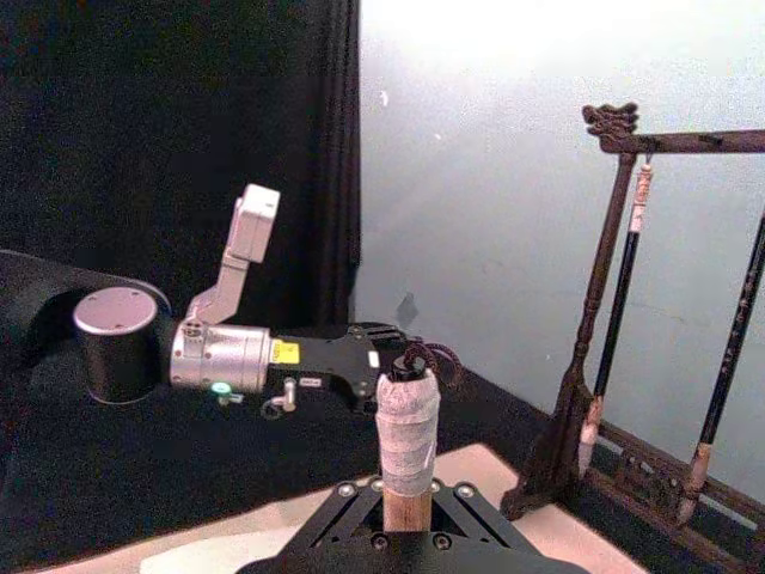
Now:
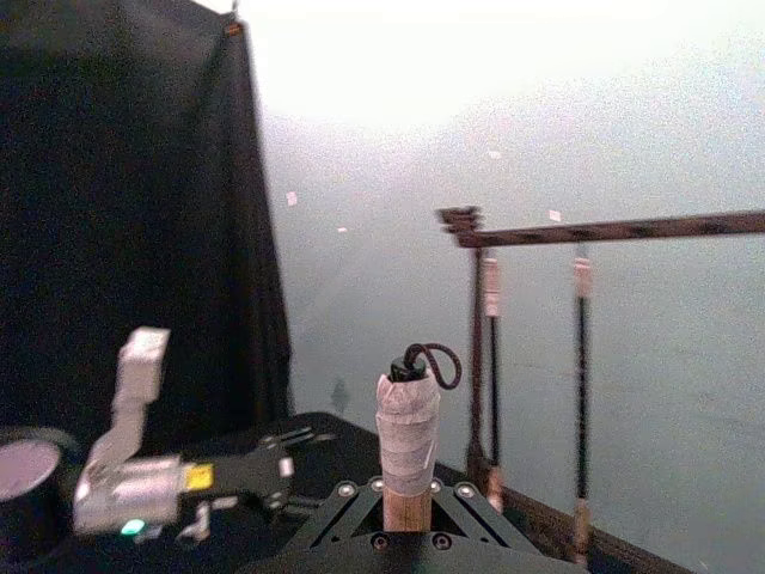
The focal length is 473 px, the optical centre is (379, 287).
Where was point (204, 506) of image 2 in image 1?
[291, 381]
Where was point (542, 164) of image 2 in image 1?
[709, 72]
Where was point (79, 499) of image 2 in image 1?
[175, 350]
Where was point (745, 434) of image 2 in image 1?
out of view
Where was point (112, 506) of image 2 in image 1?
[204, 363]
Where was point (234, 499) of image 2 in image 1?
[319, 381]
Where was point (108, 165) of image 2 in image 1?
[202, 36]
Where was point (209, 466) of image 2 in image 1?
[296, 345]
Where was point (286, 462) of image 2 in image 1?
[372, 354]
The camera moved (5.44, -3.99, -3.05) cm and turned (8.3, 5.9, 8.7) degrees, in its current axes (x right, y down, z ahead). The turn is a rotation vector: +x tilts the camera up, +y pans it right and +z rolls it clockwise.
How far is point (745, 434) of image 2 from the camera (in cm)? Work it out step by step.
Same point in image 1: out of view, so can't triangulate
Estimated depth: about 41.6 cm
